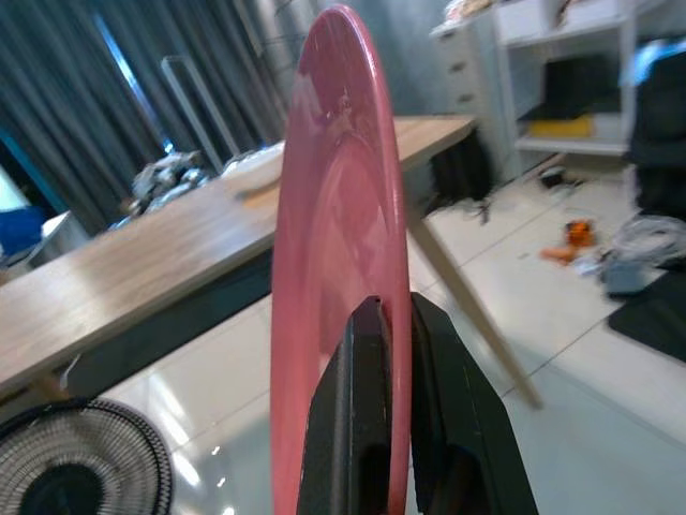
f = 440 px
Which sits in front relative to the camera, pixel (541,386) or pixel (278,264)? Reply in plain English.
Pixel (278,264) is the nearer one.
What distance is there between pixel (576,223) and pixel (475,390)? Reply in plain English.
Somewhere around 148.5 centimeters.
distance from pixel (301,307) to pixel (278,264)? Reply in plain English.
Somewhere around 3.0 centimeters.
